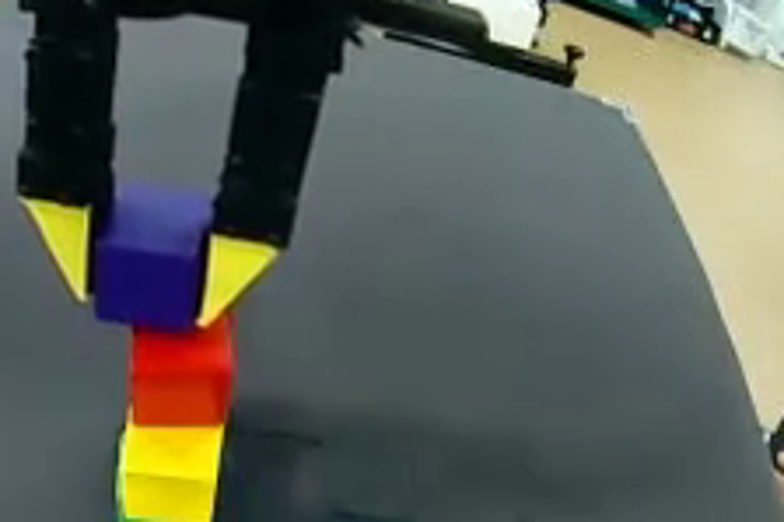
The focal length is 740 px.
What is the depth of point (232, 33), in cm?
63.9
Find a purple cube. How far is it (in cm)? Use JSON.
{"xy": [148, 271], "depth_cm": 20.6}
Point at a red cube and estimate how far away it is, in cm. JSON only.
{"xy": [180, 369], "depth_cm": 22.0}
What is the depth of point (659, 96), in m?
2.639
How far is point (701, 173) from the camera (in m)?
2.266
